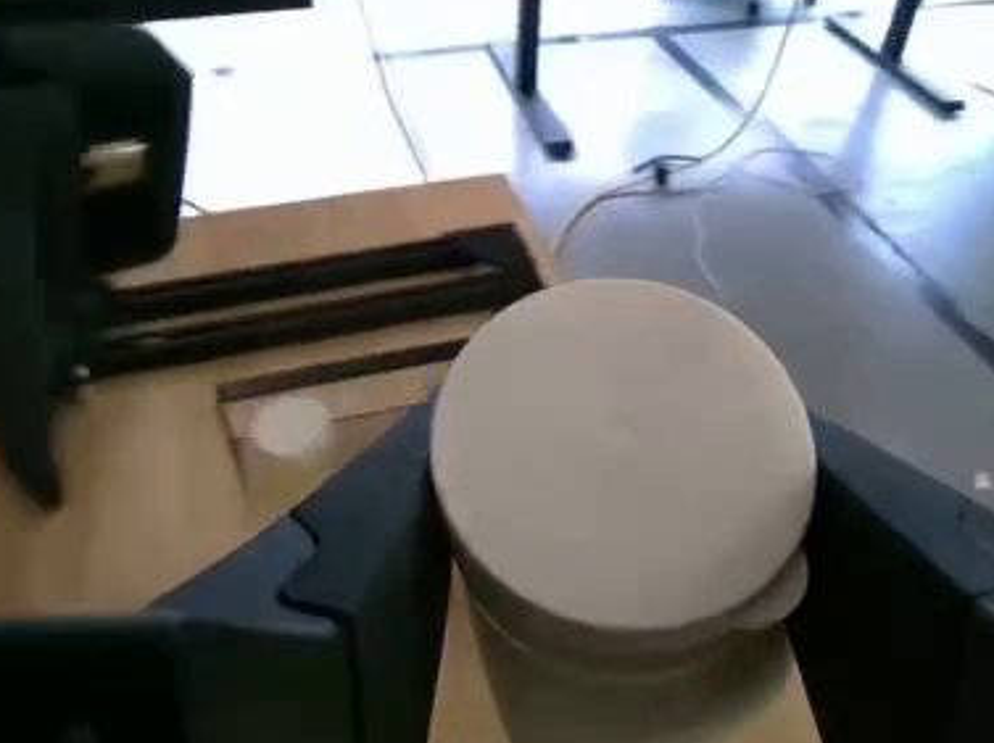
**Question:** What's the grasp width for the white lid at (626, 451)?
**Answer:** around 3.8 cm

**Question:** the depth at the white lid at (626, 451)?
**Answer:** around 8.3 cm

